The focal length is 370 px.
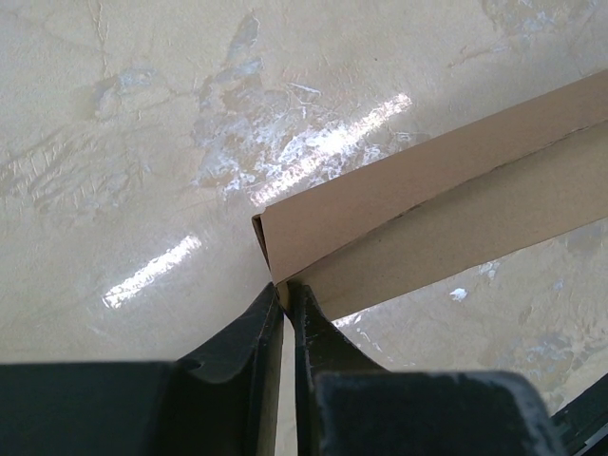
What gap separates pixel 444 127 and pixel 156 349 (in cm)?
23.7

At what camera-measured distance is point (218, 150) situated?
238mm

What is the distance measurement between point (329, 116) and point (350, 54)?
4.4 centimetres

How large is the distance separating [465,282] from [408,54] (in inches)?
6.20

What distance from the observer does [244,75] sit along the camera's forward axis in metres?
0.239

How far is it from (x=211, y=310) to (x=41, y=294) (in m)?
0.107

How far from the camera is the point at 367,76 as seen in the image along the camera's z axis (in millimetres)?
244

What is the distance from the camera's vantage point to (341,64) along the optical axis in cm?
24.3

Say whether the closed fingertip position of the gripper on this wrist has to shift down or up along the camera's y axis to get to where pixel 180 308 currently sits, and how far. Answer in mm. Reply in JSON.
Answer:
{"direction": "down", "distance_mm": 25}

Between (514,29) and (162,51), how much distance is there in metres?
0.236

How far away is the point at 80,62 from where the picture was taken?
23.3cm

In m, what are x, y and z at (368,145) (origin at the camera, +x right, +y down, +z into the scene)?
(0.038, -0.056, 0.244)

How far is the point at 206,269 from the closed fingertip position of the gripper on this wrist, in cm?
10.6

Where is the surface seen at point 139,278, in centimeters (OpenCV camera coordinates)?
(-10.9, 3.0, 23.4)

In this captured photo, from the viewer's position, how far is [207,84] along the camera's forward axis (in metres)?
0.237

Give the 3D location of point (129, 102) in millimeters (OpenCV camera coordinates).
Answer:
(-115, -82, 234)

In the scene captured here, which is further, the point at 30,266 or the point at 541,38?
the point at 541,38

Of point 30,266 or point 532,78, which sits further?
point 532,78

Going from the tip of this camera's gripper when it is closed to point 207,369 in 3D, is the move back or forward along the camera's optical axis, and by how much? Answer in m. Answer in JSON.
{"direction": "back", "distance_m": 0.079}

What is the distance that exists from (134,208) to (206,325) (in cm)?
8.7

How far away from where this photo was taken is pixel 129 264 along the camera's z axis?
9.20 inches

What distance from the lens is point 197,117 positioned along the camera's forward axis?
23.7 cm

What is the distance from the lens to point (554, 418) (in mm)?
253

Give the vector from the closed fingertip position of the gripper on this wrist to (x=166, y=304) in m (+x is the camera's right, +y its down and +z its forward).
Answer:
(-0.083, 0.022, 0.087)
